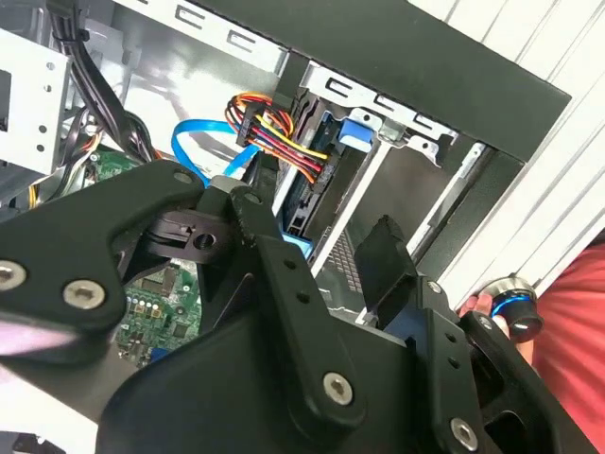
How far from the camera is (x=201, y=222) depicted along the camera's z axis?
0.322 feet

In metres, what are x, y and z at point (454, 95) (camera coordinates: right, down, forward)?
(0.071, -0.060, 0.172)

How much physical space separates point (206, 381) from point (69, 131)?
0.849 feet

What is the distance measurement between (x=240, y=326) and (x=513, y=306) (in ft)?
1.466

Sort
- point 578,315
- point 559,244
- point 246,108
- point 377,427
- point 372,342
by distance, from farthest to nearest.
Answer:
point 578,315
point 559,244
point 246,108
point 372,342
point 377,427

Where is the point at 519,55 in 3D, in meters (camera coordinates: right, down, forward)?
(0.195, -0.152, 0.331)

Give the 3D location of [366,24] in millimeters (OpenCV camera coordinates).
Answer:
(28, -85, 157)

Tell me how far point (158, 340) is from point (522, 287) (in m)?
0.443

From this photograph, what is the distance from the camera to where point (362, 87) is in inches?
6.77

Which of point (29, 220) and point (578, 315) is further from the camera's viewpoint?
point (578, 315)

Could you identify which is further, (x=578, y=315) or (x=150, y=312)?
(x=578, y=315)

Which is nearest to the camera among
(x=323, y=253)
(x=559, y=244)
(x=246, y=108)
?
(x=246, y=108)

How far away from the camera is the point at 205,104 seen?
1.097 feet

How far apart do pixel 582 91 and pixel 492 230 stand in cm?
15.9

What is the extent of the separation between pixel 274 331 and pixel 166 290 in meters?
0.370

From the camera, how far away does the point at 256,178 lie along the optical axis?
0.447 feet

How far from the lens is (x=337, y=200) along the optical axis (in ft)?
0.715

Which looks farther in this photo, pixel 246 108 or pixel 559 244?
pixel 559 244

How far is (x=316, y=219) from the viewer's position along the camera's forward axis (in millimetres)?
224

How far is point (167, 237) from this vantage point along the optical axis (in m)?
0.097

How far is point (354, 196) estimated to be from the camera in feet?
0.707

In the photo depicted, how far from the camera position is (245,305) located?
0.303ft
